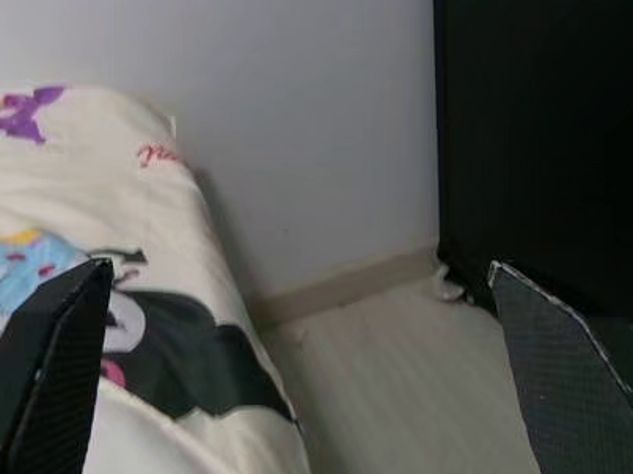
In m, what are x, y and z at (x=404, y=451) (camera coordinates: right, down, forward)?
(0.122, 0.306, 0.955)

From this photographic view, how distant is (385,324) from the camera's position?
1.199 metres

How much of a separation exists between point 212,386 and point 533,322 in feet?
0.945

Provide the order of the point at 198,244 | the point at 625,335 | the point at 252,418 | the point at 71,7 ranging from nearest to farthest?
the point at 625,335
the point at 252,418
the point at 198,244
the point at 71,7

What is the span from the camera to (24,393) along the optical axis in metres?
0.073

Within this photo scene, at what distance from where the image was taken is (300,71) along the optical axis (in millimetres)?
946

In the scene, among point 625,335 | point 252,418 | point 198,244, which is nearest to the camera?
point 625,335

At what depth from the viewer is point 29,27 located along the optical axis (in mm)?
789

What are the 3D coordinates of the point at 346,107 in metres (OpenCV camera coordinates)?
(0.044, -0.204, 1.003)

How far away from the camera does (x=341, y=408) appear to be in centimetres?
103.1

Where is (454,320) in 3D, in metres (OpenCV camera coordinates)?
(0.241, 0.147, 1.183)

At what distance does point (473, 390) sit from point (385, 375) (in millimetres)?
138

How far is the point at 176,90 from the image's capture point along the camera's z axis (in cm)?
89.4

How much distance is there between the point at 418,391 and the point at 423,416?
0.167ft

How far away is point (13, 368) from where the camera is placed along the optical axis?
0.076 metres

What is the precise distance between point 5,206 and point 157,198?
0.137 m

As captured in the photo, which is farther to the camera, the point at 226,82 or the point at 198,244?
the point at 226,82

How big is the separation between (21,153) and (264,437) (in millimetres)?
458

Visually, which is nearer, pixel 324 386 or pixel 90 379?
pixel 90 379

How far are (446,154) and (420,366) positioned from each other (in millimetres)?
351

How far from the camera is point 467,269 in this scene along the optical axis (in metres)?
1.127

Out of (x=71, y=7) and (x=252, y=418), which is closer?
(x=252, y=418)

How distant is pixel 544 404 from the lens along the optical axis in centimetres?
9.9
